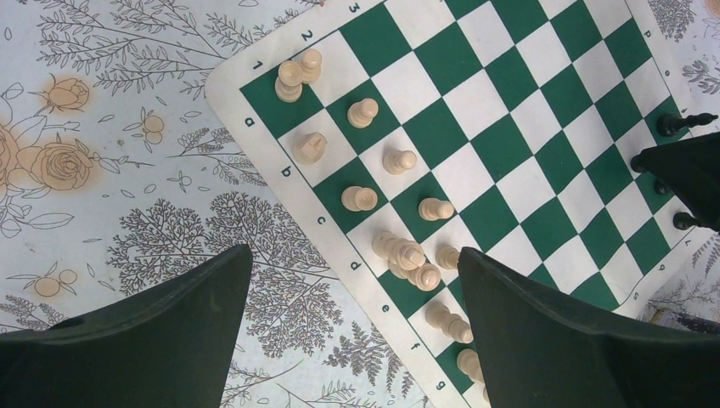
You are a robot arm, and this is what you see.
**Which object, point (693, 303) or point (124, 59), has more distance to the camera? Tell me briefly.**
Point (693, 303), I'd say.

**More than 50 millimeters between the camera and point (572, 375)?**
yes

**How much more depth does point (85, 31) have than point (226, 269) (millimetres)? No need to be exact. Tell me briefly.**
80 millimeters farther.

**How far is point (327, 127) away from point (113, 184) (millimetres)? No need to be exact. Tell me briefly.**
Close to 128 millimeters.

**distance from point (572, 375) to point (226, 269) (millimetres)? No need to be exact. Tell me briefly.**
Best guess: 100 millimeters.

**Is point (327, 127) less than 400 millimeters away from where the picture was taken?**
yes

